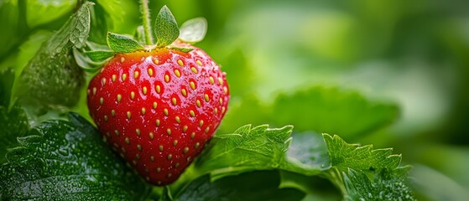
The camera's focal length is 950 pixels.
How much is the width of the strawberry near <158, 106>? Reply in plain English.

Around 34 millimetres, I'd say.

What would the green calyx measure tip to tip? Reply in plain English.

My estimate is 32 millimetres.

Between the strawberry near <158, 106> and the green calyx near <146, 36>, how far is it? Reply in plain English.

Roughly 22 millimetres.

